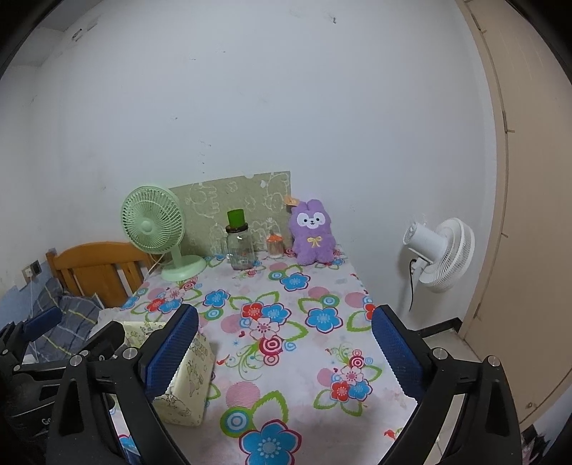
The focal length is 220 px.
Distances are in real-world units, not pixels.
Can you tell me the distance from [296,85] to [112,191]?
2.767ft

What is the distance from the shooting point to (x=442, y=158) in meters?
0.700

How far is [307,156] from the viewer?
0.712 meters

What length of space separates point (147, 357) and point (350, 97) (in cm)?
84.5

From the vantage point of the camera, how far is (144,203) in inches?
20.62

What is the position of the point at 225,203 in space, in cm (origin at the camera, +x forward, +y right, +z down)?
(76.8, -21.4, -15.1)

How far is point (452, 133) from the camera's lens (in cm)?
65.2

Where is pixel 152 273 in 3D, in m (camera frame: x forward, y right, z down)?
(0.731, -0.505, 0.108)

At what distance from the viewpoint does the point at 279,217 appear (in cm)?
79.2

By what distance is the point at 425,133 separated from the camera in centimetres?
66.4

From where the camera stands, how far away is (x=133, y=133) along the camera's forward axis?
633mm

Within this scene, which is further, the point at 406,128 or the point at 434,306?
the point at 434,306

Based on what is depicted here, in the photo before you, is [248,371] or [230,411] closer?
[230,411]

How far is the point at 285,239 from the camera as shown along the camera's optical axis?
0.824 m

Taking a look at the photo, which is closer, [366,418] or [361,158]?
[366,418]

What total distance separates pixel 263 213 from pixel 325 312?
443mm

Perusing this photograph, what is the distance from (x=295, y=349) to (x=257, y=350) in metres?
0.072

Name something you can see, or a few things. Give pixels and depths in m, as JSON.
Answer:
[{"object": "small toothpick jar", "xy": [274, 247], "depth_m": 0.746}, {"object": "green desk fan", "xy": [158, 229], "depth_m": 0.555}, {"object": "white fan", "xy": [440, 254], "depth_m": 0.639}, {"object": "pale yellow fabric box", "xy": [188, 379], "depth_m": 0.242}, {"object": "flowered table", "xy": [306, 357], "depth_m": 0.362}, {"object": "purple plush rabbit", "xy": [312, 231], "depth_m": 0.685}]
